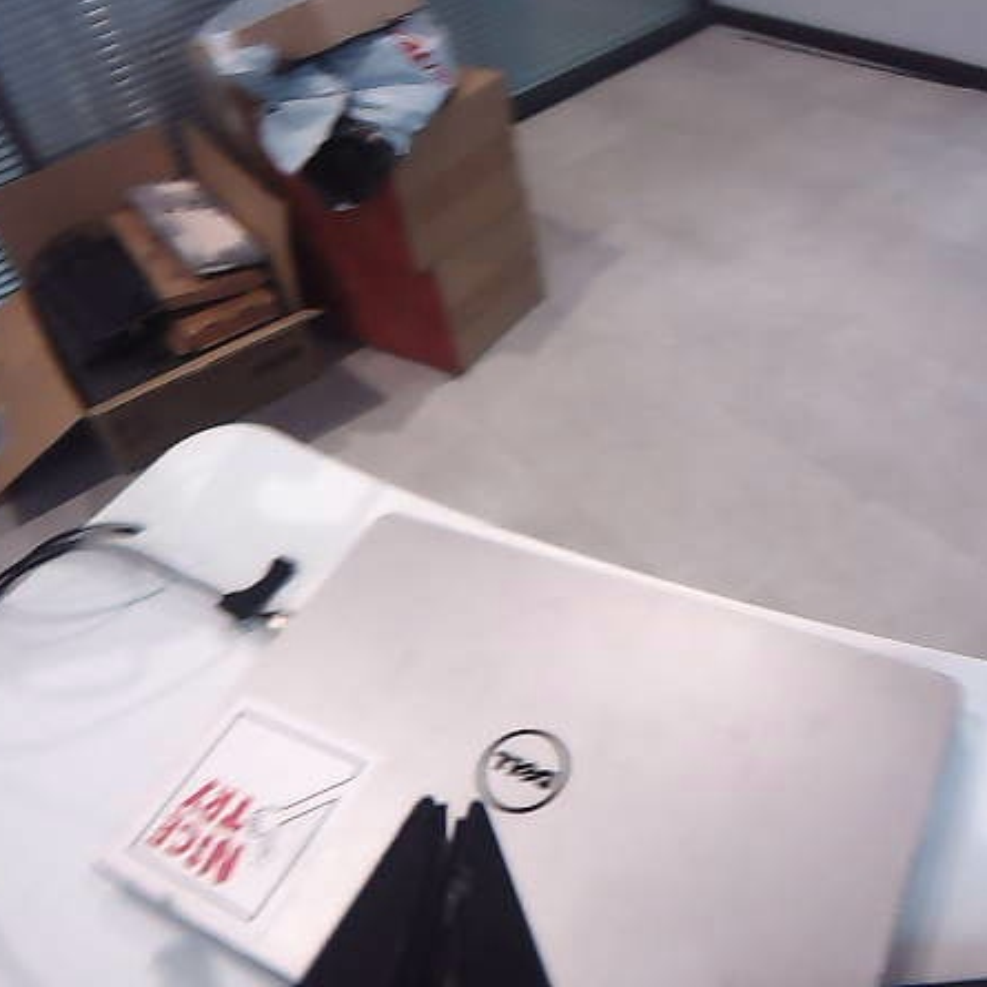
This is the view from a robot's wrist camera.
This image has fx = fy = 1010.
Input: Where should a text box go to avoid covering the red-and-white sticker at pixel column 242, row 817, right or left?
Output: right
Input: If someone meant to list the round Dell logo at pixel column 526, row 770 and the red-and-white sticker at pixel column 242, row 817 from right to left but mistakenly went left to right, which would they name first, the red-and-white sticker at pixel column 242, row 817 or the round Dell logo at pixel column 526, row 770?
Output: the red-and-white sticker
